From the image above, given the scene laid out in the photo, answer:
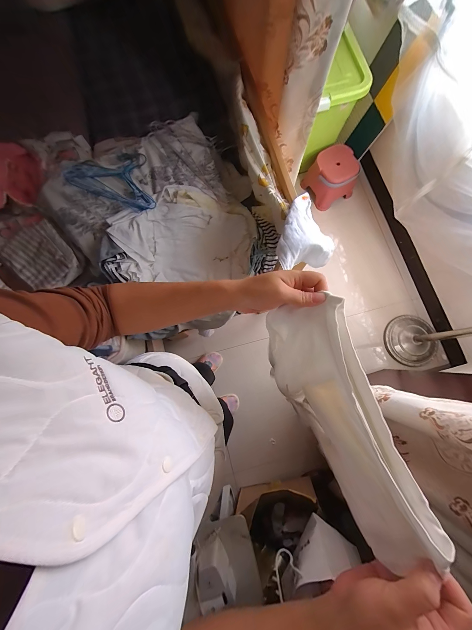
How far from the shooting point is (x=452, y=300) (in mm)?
1202

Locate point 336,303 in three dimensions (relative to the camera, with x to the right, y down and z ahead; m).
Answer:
(0.121, -0.013, 0.283)

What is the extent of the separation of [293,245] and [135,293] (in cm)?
41.1

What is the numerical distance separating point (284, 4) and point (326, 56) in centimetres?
24.0

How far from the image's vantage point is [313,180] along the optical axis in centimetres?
139.4

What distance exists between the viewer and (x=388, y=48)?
1.116 metres

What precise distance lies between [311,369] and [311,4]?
752 mm

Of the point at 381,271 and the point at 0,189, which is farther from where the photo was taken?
the point at 381,271

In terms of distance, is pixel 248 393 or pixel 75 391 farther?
pixel 248 393

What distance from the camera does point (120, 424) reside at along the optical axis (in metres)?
0.202

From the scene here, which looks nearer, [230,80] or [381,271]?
[230,80]

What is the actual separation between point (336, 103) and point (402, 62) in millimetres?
339

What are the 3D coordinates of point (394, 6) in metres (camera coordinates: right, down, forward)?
(0.721, -1.402, 1.070)

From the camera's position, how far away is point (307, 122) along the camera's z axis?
29.00 inches

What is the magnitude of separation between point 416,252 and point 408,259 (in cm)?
7.1

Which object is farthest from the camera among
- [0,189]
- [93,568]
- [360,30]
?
[360,30]

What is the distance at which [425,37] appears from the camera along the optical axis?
3.147 ft

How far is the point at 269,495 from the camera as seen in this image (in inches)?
33.06

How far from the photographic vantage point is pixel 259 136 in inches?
29.17

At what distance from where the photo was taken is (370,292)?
161.0 centimetres

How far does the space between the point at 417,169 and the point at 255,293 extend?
1.350 m

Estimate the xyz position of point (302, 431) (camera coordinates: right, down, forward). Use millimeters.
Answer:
(331, 580, 1167)

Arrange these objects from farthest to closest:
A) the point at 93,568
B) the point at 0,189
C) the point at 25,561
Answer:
the point at 0,189, the point at 93,568, the point at 25,561
